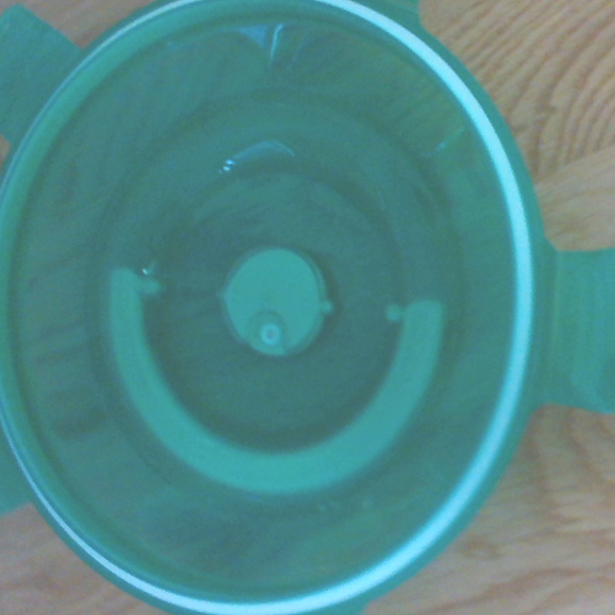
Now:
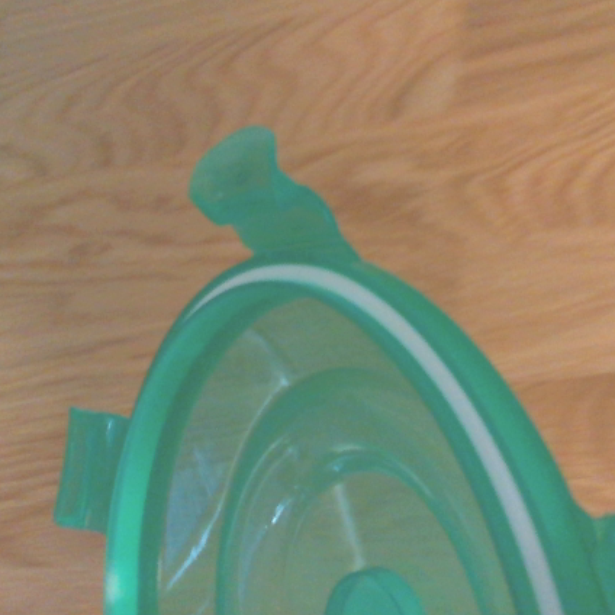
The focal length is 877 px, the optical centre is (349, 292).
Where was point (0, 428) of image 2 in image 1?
out of view
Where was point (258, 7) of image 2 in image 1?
[84, 8]
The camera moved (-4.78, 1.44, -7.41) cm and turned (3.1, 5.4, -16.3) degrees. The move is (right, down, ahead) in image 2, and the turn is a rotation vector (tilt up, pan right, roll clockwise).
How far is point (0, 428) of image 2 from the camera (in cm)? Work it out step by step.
Same point in image 1: out of view, so can't triangulate
Estimated depth ≈ 33.8 cm
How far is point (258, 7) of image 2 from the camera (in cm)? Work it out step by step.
Same point in image 1: (84, 8)
Lens distortion: small
With the camera's turn undone = (84, 8) rotated by (-3.1, -5.4, 16.3) degrees = (84, -23)
Disparity in x = 84 − 258 = -174 px
Pixels from centre = 84 − 349 = -265 px
Depth = (focal length × move right − pixels from centre × move ahead) / disparity = (877 × (-4.78) − (-265) × (-7.41)) / (-174) = (-4192.06 − 1963.65) / (-174) = -6155.71 / (-174) = 35.4 cm
